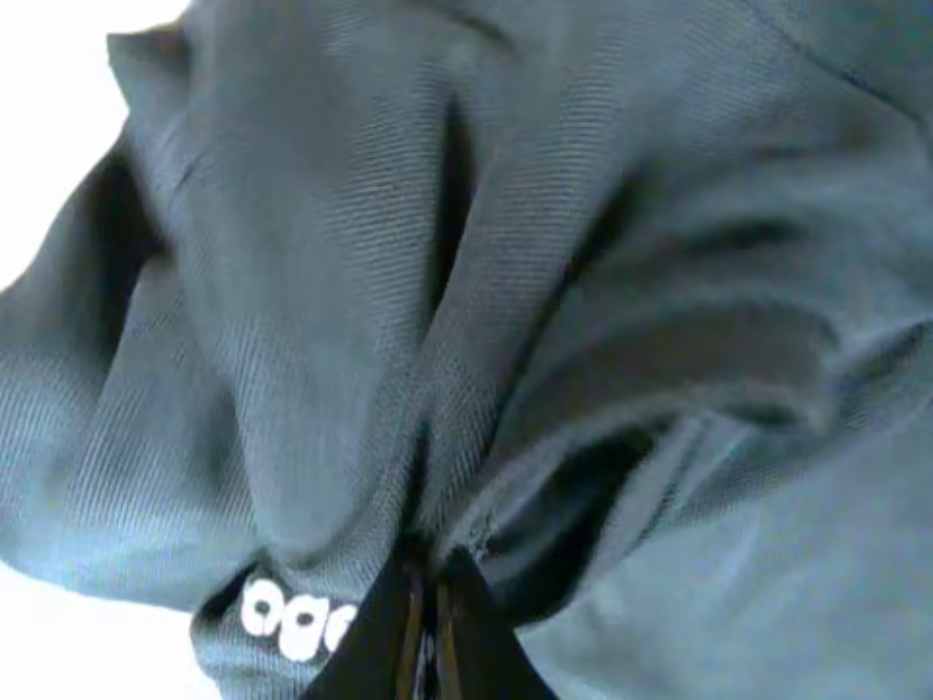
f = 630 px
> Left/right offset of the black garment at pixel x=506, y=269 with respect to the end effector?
1.4 cm to the right
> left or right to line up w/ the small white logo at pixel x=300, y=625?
left
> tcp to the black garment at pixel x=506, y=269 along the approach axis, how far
about 4.3 cm
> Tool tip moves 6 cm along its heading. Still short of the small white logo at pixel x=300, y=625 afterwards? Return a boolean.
false
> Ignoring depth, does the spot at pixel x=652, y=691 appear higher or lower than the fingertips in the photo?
lower
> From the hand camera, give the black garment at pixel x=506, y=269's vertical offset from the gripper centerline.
3.4 cm up
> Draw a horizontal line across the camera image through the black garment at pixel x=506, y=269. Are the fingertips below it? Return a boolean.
true
